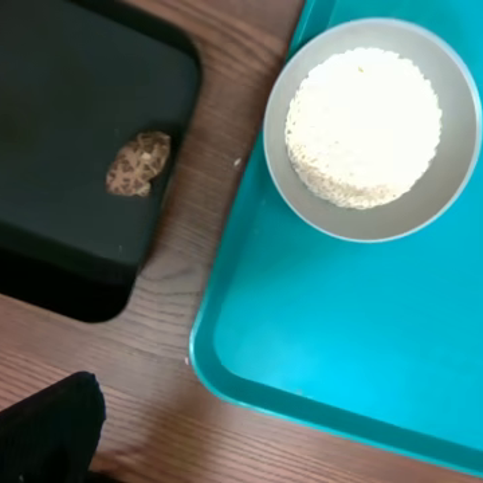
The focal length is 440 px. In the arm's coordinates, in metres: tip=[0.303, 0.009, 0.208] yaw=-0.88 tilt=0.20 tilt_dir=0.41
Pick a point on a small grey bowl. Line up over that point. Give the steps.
Small grey bowl: pixel (380, 223)
Spot straight below the gripper: (289, 212)
Offset right in the picture ~ 0.057 m
Offset up in the picture ~ -0.002 m
Picture right, in the arm's axes = (cos(yaw), sin(yaw)) = (cos(-0.88), sin(-0.88)) = (0.637, -0.771)
Picture up, in the arm's axes = (-sin(yaw), cos(yaw)) = (0.771, 0.637)
Move = offset right * picture right + offset up * picture up = 0.057 * (0.637, -0.771) + (-0.002) * (0.771, 0.637) = (0.035, -0.045) m
New position = tip + move = (0.303, 0.009) + (0.035, -0.045) = (0.338, -0.036) m
Distance to move = sqrt(0.035**2 + (-0.045)**2) = 0.057 m
Already lined up (within 0.02 m)? 0.057 >= 0.02, so no
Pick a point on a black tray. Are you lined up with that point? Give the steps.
Black tray: pixel (26, 82)
Spot straight below the gripper: (289, 212)
Offset right in the picture ~ -0.163 m
Offset up in the picture ~ 0.082 m
Picture right, in the arm's axes = (cos(yaw), sin(yaw)) = (cos(-0.88), sin(-0.88)) = (0.637, -0.771)
Picture up, in the arm's axes = (-sin(yaw), cos(yaw)) = (0.771, 0.637)
Move = offset right * picture right + offset up * picture up = -0.163 * (0.637, -0.771) + 0.082 * (0.771, 0.637) = (-0.041, 0.178) m
New position = tip + move = (0.303, 0.009) + (-0.041, 0.178) = (0.262, 0.187) m
Distance to move = sqrt((-0.041)**2 + 0.178**2) = 0.183 m
Lined up (within 0.02 m)? 0.183 >= 0.02, so no
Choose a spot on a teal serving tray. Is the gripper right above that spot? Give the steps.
Teal serving tray: pixel (377, 341)
Spot straight below the gripper: (289, 212)
Offset right in the picture ~ 0.066 m
Offset up in the picture ~ -0.099 m
Picture right, in the arm's axes = (cos(yaw), sin(yaw)) = (cos(-0.88), sin(-0.88)) = (0.637, -0.771)
Picture up, in the arm's axes = (-sin(yaw), cos(yaw)) = (0.771, 0.637)
Move = offset right * picture right + offset up * picture up = 0.066 * (0.637, -0.771) + (-0.099) * (0.771, 0.637) = (-0.034, -0.114) m
New position = tip + move = (0.303, 0.009) + (-0.034, -0.114) = (0.269, -0.105) m
Distance to move = sqrt((-0.034)**2 + (-0.114)**2) = 0.119 m
Lined up (within 0.02 m)? 0.119 >= 0.02, so no
